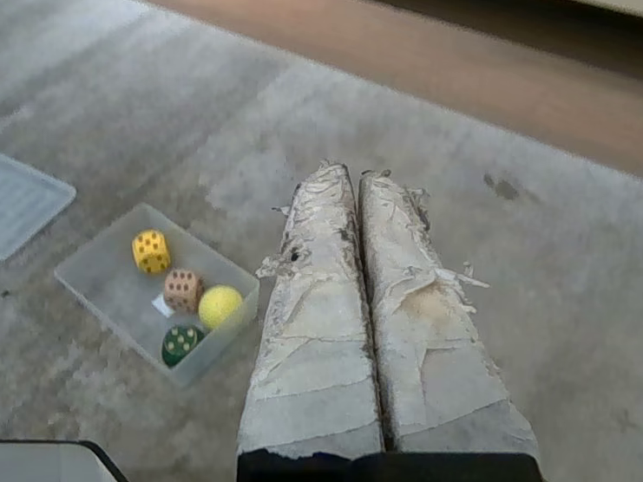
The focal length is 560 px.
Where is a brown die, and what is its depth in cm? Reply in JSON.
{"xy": [182, 290], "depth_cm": 82.9}
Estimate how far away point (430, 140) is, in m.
1.101
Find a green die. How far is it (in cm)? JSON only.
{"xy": [182, 336], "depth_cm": 77.3}
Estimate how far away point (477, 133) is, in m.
1.110
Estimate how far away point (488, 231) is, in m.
0.942
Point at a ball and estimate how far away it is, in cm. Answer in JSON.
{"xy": [220, 302], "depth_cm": 80.4}
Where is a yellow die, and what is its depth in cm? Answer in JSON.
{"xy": [151, 250], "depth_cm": 88.0}
